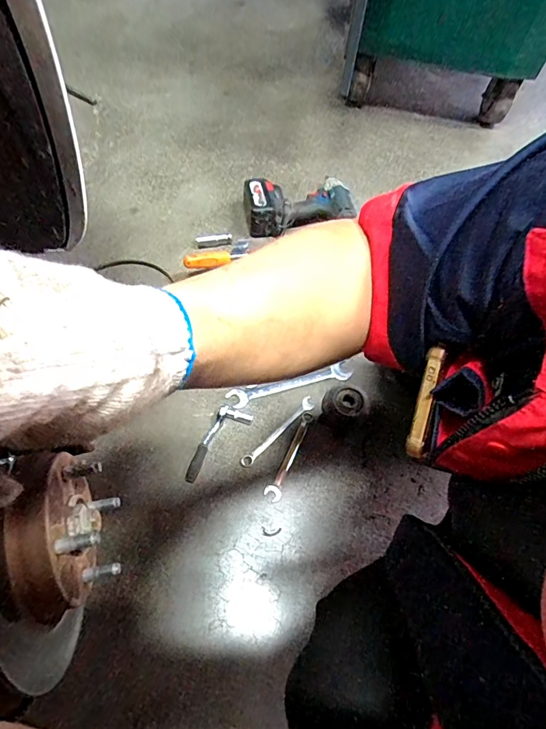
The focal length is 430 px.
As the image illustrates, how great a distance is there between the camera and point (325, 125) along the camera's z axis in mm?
1190

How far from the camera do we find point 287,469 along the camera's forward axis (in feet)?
2.533

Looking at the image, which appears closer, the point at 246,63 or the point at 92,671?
the point at 92,671

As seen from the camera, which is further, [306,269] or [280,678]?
[280,678]

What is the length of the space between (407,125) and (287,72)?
0.385 meters

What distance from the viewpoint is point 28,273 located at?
15.2 cm

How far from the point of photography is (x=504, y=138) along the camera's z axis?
1170 mm

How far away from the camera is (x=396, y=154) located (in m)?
1.139

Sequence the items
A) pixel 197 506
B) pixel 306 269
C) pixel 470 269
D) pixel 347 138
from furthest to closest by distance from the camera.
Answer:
pixel 347 138 > pixel 197 506 > pixel 306 269 > pixel 470 269

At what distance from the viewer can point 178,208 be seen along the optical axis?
1042mm

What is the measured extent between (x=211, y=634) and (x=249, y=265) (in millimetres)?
615

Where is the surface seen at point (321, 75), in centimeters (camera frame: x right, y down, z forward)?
(13.6, -81.7, 125.8)

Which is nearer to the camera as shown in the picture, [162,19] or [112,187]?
[112,187]

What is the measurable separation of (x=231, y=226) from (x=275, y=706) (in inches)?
35.94

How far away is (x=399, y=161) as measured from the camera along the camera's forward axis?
113.4cm

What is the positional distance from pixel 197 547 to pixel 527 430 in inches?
24.26

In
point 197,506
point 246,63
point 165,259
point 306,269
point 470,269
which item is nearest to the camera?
point 470,269

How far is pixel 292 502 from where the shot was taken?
743 mm

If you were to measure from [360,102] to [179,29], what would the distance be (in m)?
0.677

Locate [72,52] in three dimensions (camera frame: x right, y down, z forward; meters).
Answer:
(-0.578, -0.895, 1.256)

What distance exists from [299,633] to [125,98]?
4.509 ft

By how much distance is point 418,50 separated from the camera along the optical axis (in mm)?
1051

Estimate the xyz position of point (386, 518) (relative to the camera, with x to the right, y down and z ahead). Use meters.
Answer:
(0.192, 0.263, 0.735)
